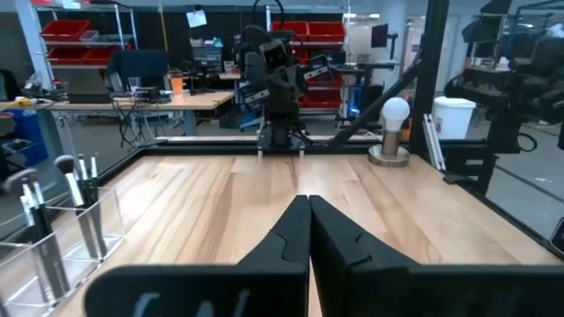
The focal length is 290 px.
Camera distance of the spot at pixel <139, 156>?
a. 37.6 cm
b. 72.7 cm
b.
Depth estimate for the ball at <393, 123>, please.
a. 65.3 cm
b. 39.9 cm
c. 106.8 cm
a.
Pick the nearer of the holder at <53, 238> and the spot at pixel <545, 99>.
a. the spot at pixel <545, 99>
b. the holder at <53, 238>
b.
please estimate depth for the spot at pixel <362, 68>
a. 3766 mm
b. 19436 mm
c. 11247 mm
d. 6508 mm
a.
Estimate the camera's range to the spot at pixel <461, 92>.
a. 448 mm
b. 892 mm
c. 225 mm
b.
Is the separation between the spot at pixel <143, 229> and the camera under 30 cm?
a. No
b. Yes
a.
